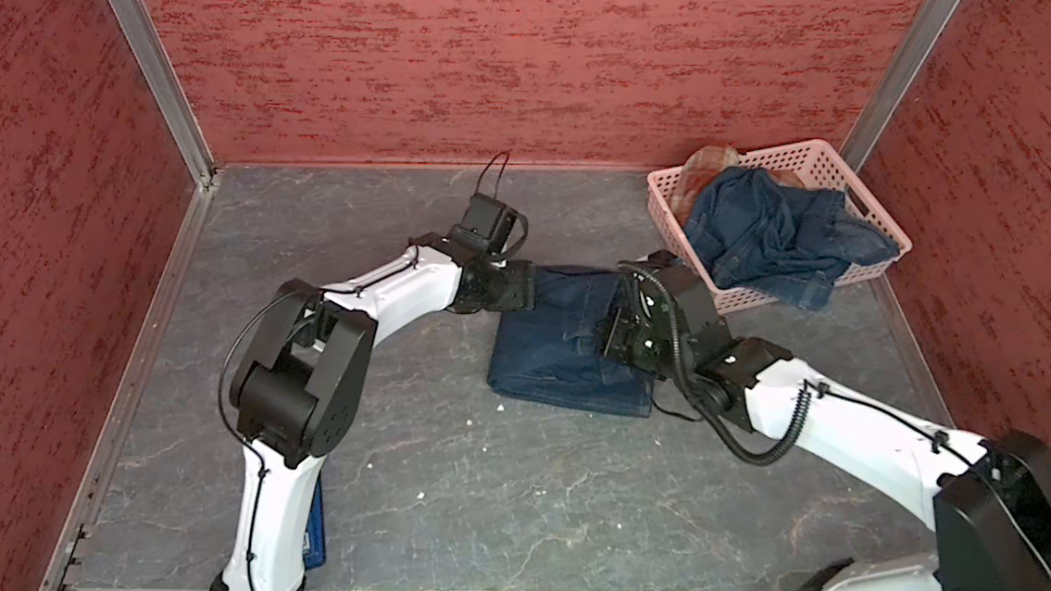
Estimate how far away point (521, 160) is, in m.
1.27
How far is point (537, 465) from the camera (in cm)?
88.9
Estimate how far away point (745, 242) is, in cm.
102.8
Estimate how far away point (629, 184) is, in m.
1.23
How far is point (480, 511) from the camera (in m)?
0.85
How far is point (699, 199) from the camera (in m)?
1.08
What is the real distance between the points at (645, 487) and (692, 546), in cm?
8.5
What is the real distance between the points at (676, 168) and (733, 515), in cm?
54.5
